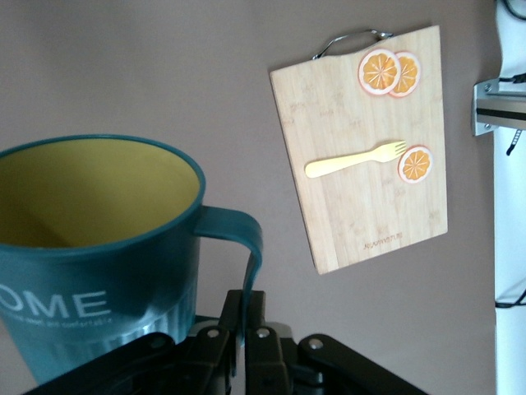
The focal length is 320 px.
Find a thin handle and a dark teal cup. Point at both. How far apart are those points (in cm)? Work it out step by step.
Thin handle: at (325, 166), depth ≈ 46.4 cm
Dark teal cup: at (104, 218), depth ≈ 15.5 cm
Gap across the image ≈ 17.6 cm
Depth gap = 46.4 − 15.5 = 30.9 cm
Straight-line distance = √(gap across the image² + depth gap²) = √(17.6² + 30.9²) = 35.6 cm
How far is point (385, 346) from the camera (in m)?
0.649
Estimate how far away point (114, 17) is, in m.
0.375
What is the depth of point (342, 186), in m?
0.486
